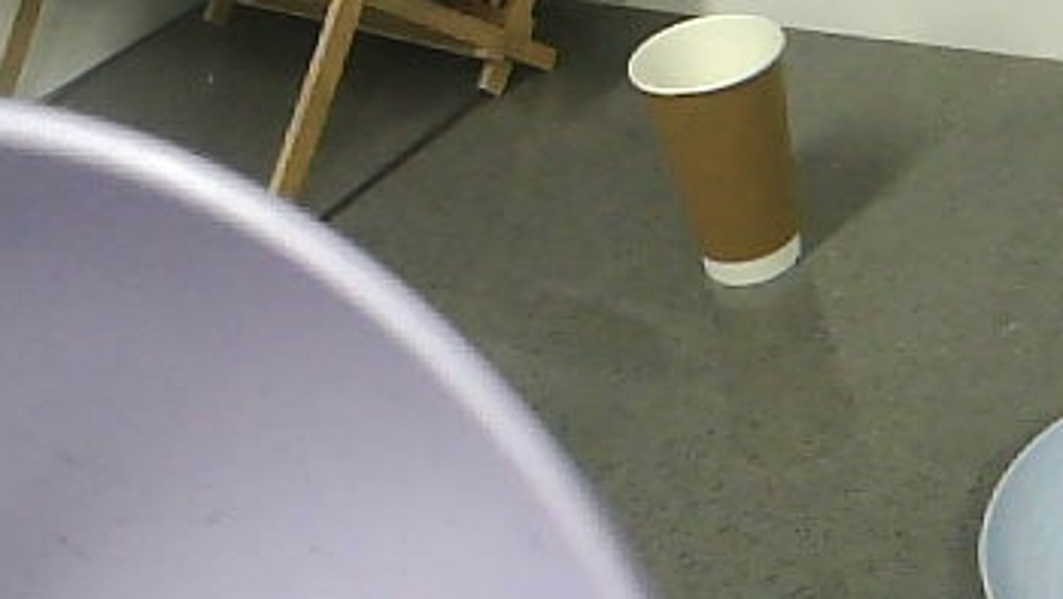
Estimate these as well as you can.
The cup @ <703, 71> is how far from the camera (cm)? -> 85.9 cm from the camera.
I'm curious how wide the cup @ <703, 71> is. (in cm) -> It measures about 6.9 cm.
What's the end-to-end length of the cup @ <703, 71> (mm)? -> I'd put the cup @ <703, 71> at 148 mm.
